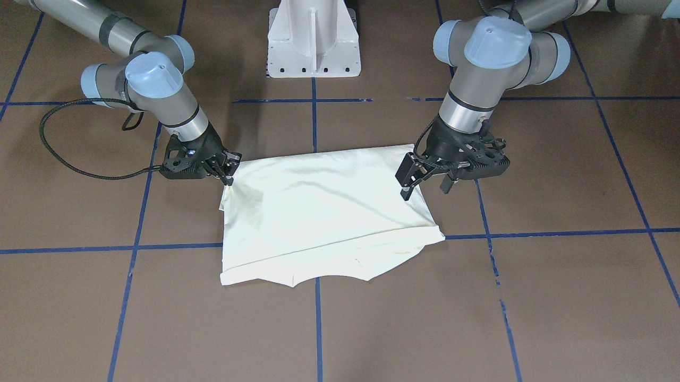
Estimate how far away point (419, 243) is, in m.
0.821
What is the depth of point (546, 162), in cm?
95.3
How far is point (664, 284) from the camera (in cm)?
82.5
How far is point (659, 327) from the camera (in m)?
0.785
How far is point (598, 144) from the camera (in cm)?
97.7
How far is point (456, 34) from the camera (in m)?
0.636
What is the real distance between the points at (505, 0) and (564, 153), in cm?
57.8
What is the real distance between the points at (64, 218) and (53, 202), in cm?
5.2
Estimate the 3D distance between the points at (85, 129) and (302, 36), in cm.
60.6
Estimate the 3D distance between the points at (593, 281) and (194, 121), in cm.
90.7
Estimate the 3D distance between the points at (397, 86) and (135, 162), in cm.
70.7
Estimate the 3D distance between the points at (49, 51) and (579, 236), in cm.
147.6
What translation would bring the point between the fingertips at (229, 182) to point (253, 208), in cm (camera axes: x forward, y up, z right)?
-3.3, -6.0, 6.3
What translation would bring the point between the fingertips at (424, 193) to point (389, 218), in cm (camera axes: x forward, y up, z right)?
13.3, -5.9, -5.0
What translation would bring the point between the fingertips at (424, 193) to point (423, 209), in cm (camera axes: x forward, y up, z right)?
14.8, -3.8, 3.1
